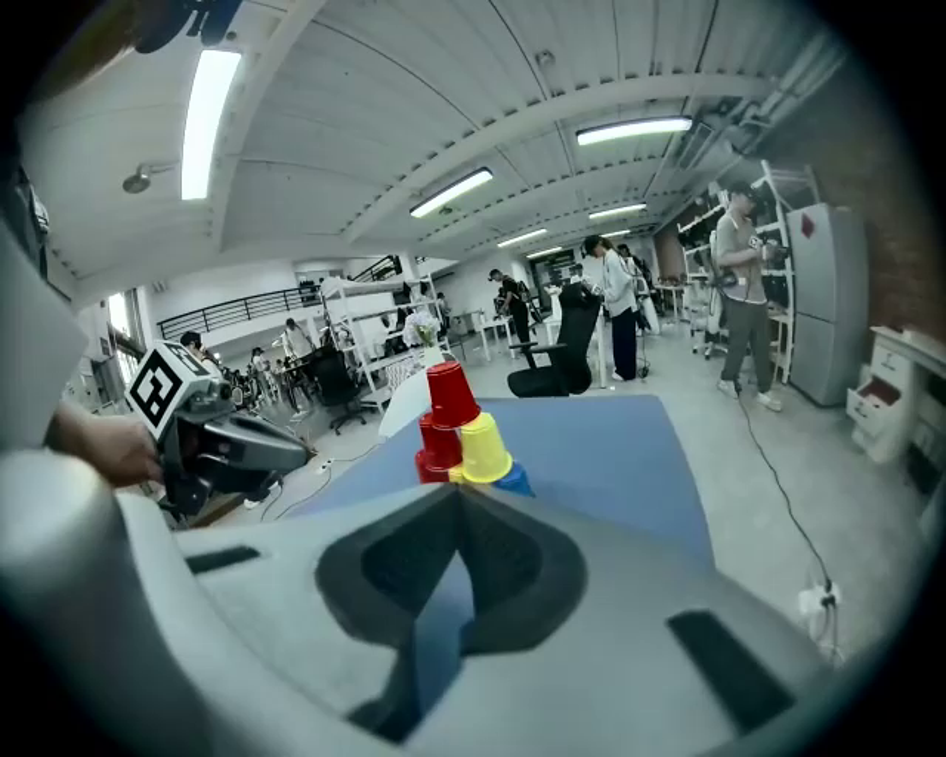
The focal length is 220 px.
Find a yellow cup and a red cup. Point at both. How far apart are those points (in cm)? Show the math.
Yellow cup: pixel (488, 462), depth: about 27.9 cm
Red cup: pixel (454, 405), depth: about 28.6 cm
Offset across the image: about 8.6 cm
Depth offset = 28.6 - 27.9 = 0.7 cm
Total distance = sqrt(offset across the image^2 + depth offset^2) = sqrt(8.6^2 + 0.7^2) = 8.6 cm
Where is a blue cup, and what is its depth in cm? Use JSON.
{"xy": [513, 482], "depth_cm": 27.3}
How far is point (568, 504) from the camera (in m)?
0.287
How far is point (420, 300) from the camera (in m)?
3.919
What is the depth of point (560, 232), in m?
4.894
